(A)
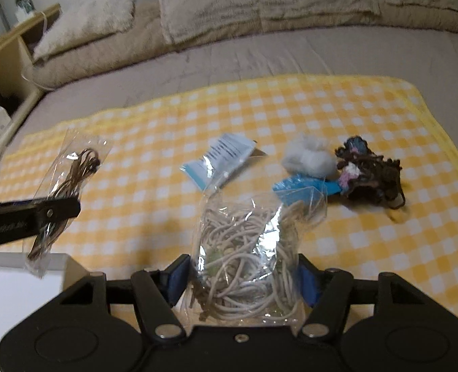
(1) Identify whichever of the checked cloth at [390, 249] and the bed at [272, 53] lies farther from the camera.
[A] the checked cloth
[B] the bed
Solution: [B] the bed
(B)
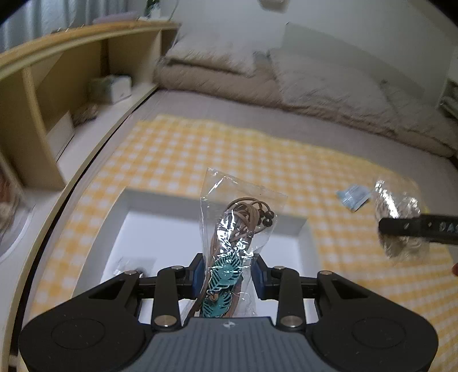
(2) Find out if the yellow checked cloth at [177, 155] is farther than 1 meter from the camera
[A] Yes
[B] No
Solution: [B] No
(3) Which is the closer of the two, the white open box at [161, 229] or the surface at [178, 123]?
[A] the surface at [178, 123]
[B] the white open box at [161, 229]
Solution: [B] the white open box at [161, 229]
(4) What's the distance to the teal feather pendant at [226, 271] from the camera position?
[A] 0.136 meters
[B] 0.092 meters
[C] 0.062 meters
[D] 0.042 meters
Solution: [A] 0.136 meters
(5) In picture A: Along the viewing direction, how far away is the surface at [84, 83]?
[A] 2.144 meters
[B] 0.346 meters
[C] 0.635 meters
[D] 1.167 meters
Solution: [C] 0.635 meters
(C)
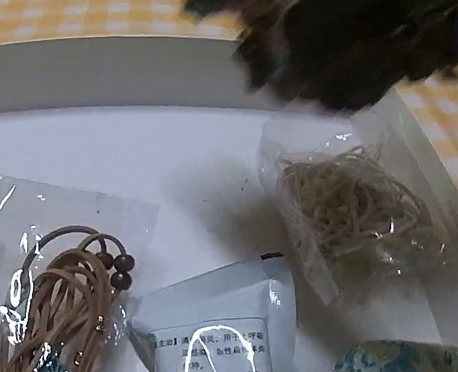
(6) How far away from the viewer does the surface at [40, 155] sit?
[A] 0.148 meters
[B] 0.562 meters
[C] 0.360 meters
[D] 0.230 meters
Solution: [D] 0.230 meters
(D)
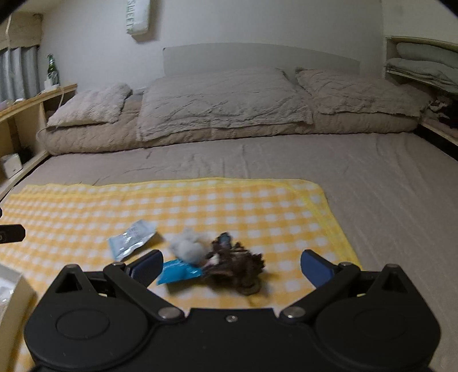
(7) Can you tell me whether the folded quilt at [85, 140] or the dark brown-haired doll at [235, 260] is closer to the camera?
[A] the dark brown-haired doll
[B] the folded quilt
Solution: [A] the dark brown-haired doll
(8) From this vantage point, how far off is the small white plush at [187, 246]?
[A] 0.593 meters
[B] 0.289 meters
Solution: [B] 0.289 meters
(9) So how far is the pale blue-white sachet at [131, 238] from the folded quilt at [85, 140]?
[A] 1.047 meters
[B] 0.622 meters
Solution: [B] 0.622 meters
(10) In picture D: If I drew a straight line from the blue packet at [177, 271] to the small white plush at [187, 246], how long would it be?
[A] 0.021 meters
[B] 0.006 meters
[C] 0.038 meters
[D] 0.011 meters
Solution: [C] 0.038 meters
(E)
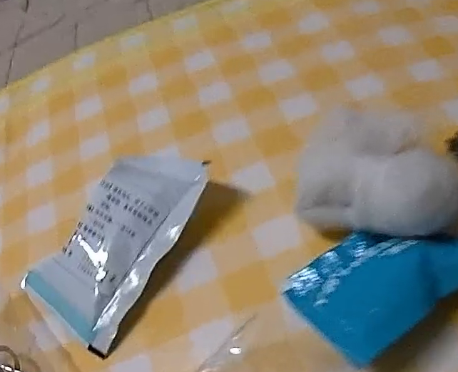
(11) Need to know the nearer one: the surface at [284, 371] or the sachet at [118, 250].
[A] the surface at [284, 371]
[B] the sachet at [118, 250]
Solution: [A] the surface at [284, 371]
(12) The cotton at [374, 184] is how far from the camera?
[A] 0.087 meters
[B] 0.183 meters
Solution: [B] 0.183 meters
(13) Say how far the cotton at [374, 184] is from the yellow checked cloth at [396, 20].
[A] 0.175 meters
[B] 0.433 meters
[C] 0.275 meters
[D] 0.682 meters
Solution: [A] 0.175 meters
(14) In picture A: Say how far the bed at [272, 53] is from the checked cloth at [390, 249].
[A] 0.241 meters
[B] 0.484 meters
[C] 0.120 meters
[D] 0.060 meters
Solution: [B] 0.484 meters
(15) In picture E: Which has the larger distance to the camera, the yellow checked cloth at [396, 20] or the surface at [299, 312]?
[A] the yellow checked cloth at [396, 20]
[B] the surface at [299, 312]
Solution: [A] the yellow checked cloth at [396, 20]
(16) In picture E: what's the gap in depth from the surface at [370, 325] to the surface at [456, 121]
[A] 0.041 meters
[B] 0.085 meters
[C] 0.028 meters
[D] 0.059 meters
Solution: [B] 0.085 meters
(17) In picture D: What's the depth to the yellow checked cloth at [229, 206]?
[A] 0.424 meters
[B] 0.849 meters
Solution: [A] 0.424 meters
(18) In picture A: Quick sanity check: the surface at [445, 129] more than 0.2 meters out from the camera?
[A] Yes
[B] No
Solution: [A] Yes
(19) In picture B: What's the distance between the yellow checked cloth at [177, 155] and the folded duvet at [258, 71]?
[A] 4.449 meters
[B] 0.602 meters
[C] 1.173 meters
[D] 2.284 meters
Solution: [B] 0.602 meters
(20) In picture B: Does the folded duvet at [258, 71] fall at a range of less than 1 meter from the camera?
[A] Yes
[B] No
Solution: [A] Yes
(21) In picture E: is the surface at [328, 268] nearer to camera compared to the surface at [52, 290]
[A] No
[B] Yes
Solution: [B] Yes
